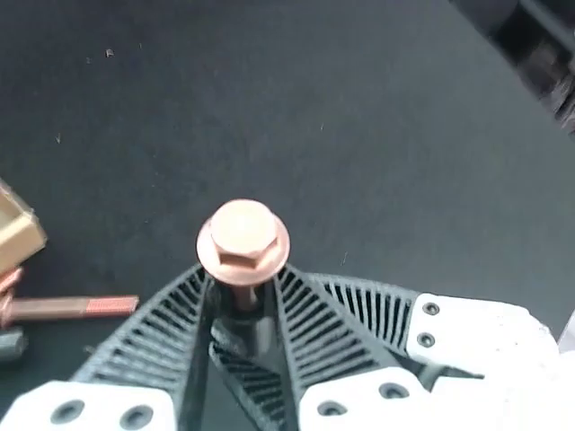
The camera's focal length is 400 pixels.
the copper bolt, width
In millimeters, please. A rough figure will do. 23 mm
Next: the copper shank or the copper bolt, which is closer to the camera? the copper bolt
